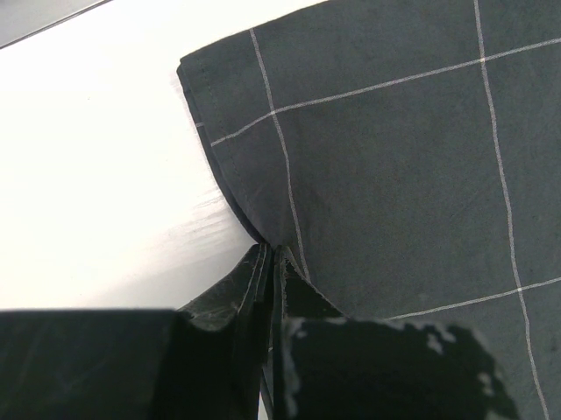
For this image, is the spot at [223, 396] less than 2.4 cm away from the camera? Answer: no
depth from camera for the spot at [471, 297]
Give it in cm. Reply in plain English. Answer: Around 15.7 cm.
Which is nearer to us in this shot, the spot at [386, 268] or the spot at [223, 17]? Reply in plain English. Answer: The spot at [223, 17] is the nearer one.
